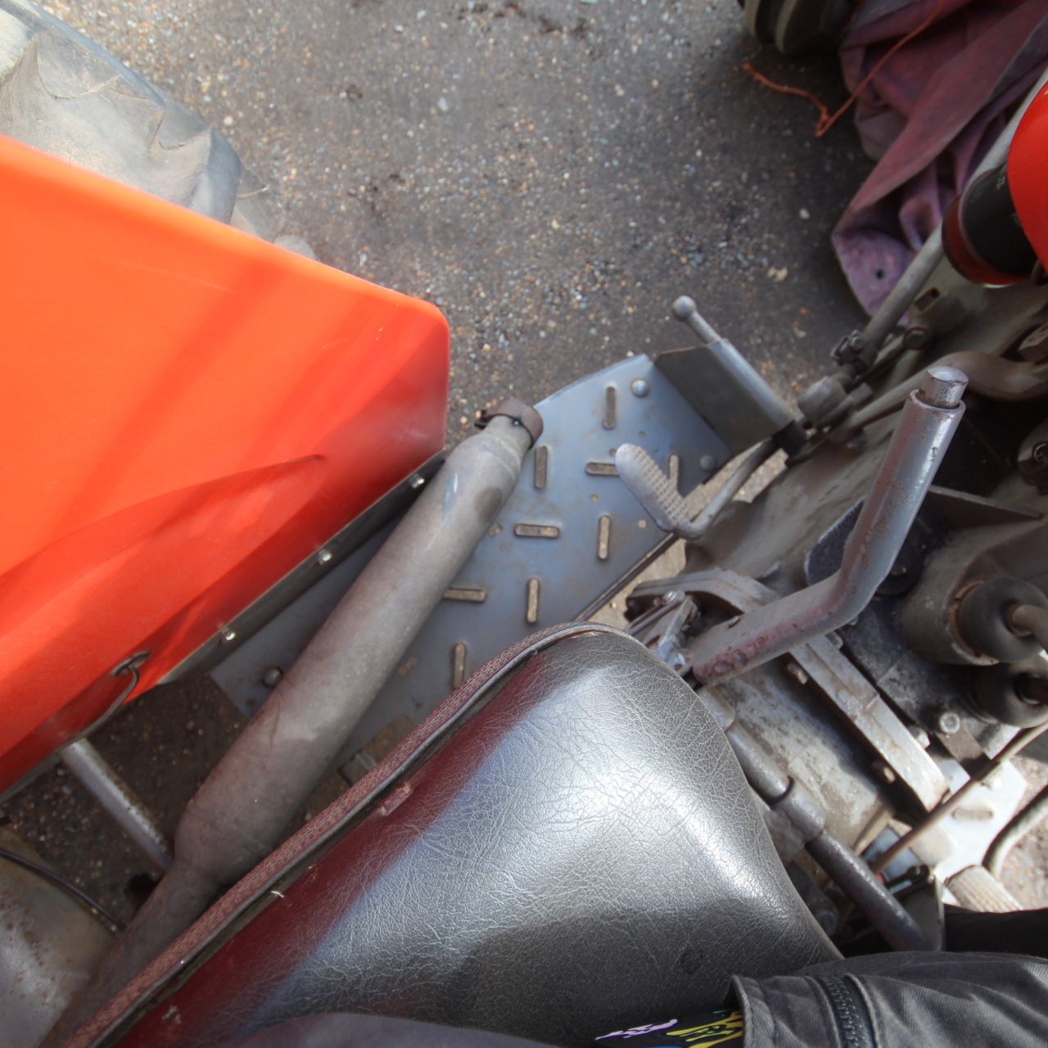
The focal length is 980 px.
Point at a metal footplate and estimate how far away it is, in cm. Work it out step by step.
Position in the image: (517, 550)
Opposite edges: (244, 711), (702, 418)
Size in the image = √((702 − 244)² + (711 − 418)²) = 544 px
Actual size ≈ 41.5 cm
Distance from the camera = focal length × actual size / size in the image = 980 × 41.5 / 544 = 74.8 cm
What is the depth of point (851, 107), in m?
1.047
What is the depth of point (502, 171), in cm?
100.5
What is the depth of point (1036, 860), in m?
0.951
